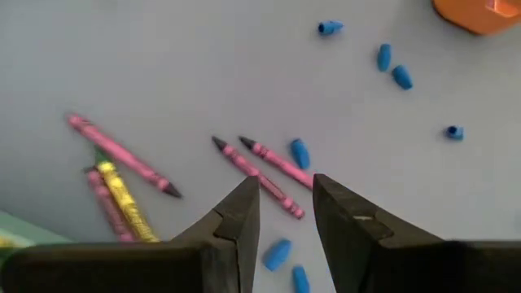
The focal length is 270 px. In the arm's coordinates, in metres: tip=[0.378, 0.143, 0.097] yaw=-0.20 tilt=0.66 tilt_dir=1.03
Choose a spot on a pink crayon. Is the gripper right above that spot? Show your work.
Pink crayon: at (247, 167)
Spot straight below the gripper: (241, 201)
Error right in the picture ≈ 0.004 m
Error up in the picture ≈ 0.026 m
Picture right, in the arm's axes = (cos(yaw), sin(yaw)) = (cos(-0.20), sin(-0.20)) = (0.980, -0.199)
Picture up, in the arm's axes = (-sin(yaw), cos(yaw)) = (0.199, 0.980)
Move = error right · picture right + error up · picture up = 0.004 · (0.980, -0.199) + 0.026 · (0.199, 0.980) = (0.009, 0.025) m
New position = tip + move = (0.378, 0.143) + (0.009, 0.025) = (0.387, 0.168) m
Distance to move = √(0.009² + 0.025²) = 0.027 m
Lined up (within 0.02 m)? 0.027 ≥ 0.02, so no
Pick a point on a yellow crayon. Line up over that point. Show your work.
Yellow crayon: at (125, 202)
Spot straight below the gripper: (241, 201)
Error right in the picture ≈ -0.079 m
Error up in the picture ≈ -0.002 m
Picture right, in the arm's axes = (cos(yaw), sin(yaw)) = (cos(-0.20), sin(-0.20)) = (0.980, -0.199)
Picture up, in the arm's axes = (-sin(yaw), cos(yaw)) = (0.199, 0.980)
Move = error right · picture right + error up · picture up = -0.079 · (0.980, -0.199) + (-0.002) · (0.199, 0.980) = (-0.078, 0.014) m
New position = tip + move = (0.378, 0.143) + (-0.078, 0.014) = (0.300, 0.157) m
Distance to move = √((-0.078)² + 0.014²) = 0.079 m
Lined up before moving (within 0.02 m)? 0.079 ≥ 0.02, so no
